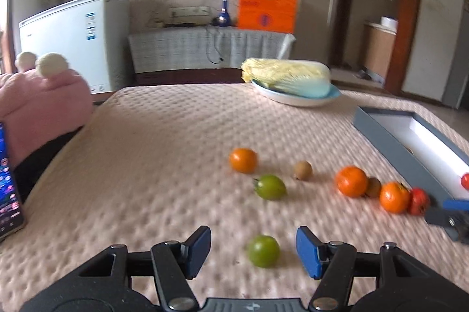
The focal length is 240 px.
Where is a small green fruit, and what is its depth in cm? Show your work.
Location: (264, 251)
Edge pixels: (247, 251), (280, 251)
Size in pixels = 280 - 247 = 33 px
Physical size ~ 2.8 cm
Distance = focal length * physical size / size in pixels = 240 * 2.8 / 33 = 20.4 cm
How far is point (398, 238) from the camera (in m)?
0.23
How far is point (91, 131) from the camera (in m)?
0.35
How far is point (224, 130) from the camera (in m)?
0.38
